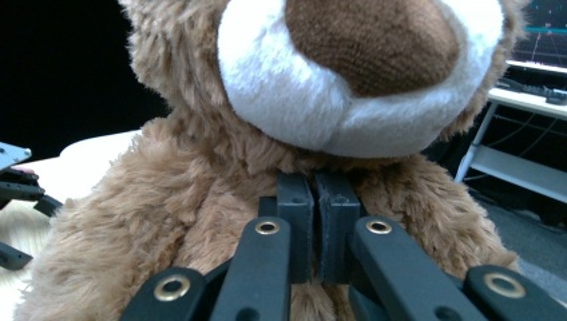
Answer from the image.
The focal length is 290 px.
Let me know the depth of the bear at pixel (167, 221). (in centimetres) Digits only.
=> 9.3
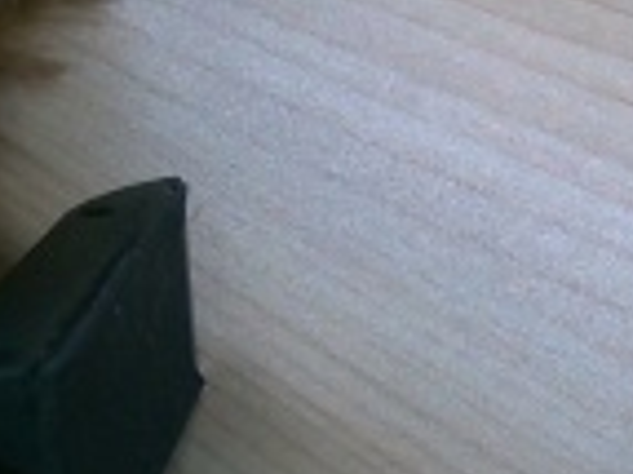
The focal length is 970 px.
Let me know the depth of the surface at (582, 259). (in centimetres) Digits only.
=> 11.4
